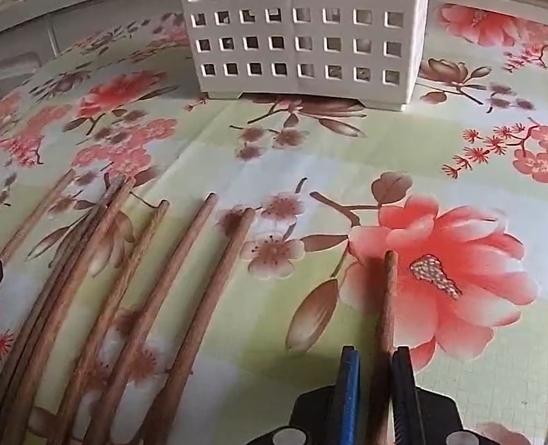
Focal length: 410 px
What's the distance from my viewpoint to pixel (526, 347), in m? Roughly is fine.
0.12 m

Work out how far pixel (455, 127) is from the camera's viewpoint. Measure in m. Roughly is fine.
0.22 m

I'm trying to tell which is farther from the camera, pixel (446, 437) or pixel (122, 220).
pixel (122, 220)

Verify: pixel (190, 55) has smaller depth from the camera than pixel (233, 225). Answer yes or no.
no

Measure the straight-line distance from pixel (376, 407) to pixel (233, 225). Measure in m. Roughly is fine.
0.10 m

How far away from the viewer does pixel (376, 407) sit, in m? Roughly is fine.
0.12 m

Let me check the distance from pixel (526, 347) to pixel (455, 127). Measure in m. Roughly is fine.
0.14 m

